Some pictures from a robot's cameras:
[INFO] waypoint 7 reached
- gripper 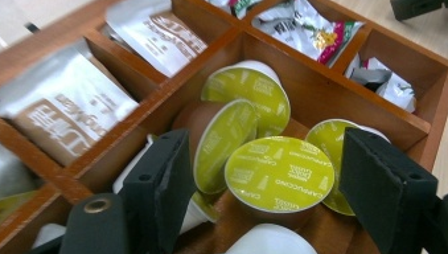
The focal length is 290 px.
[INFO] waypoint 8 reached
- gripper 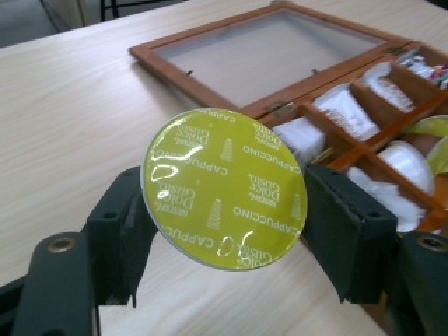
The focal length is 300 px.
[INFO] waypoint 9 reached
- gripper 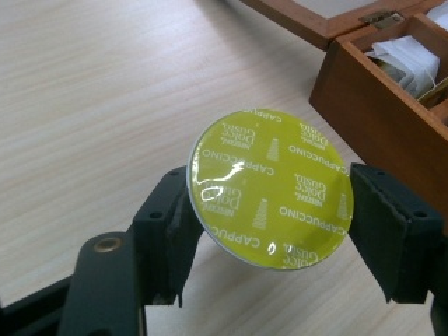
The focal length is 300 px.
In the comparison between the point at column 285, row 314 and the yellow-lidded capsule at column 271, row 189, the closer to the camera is the yellow-lidded capsule at column 271, row 189.
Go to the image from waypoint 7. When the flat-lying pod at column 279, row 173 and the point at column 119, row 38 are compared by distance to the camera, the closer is the flat-lying pod at column 279, row 173.
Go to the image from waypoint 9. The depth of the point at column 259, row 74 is 21 cm.
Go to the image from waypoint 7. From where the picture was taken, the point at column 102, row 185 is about 13 cm away.
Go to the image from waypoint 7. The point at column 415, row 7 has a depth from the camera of 26 cm.
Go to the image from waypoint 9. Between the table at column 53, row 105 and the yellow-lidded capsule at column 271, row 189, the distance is 17 cm.
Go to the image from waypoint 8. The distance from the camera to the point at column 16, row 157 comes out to 25 cm.
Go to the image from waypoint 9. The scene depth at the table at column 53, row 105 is 19 cm.
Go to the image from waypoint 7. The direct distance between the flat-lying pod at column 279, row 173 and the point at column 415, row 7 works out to 24 cm.
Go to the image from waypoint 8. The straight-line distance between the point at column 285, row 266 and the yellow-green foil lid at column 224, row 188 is 16 cm.
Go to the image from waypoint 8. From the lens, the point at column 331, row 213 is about 8 cm away.
